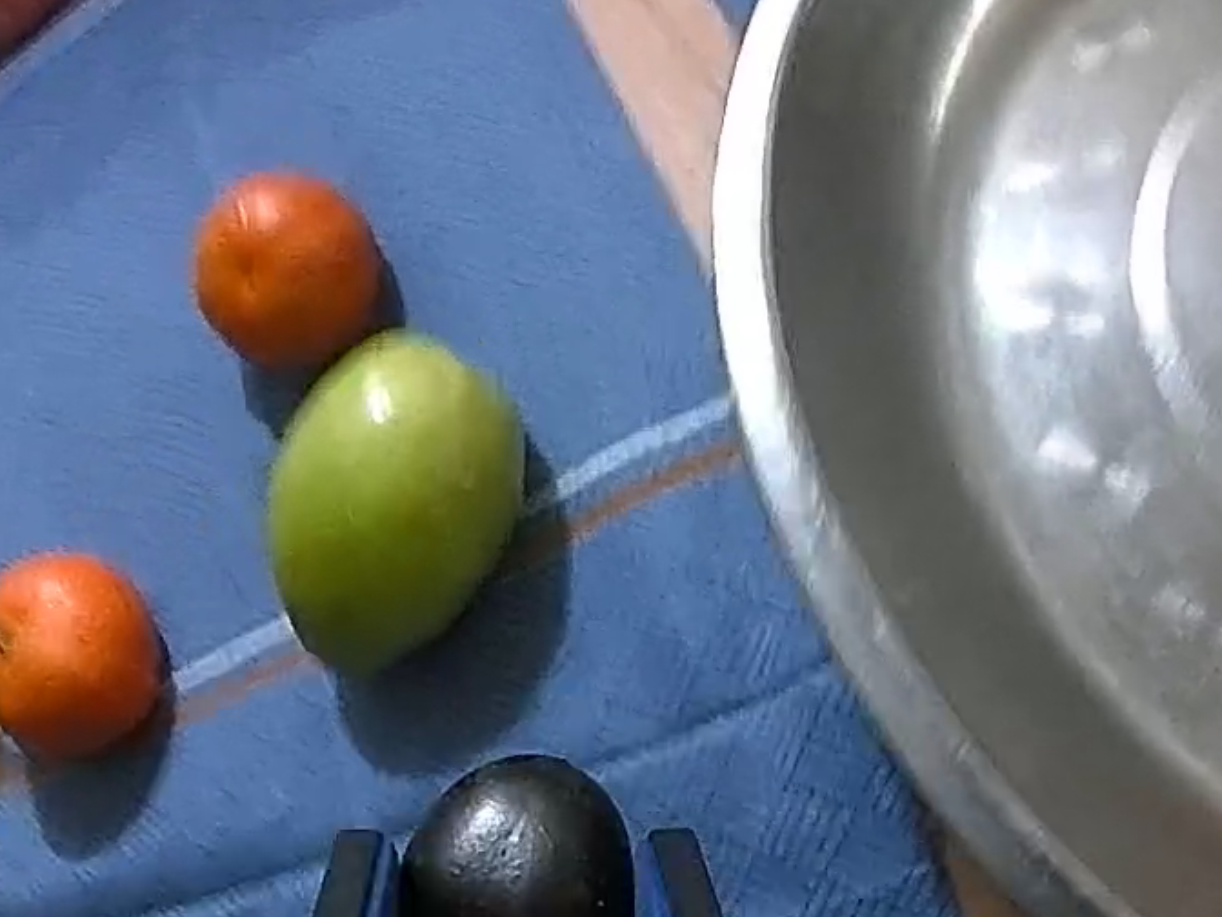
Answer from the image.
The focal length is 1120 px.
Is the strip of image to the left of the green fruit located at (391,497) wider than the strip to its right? no
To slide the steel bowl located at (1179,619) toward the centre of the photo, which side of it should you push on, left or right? right
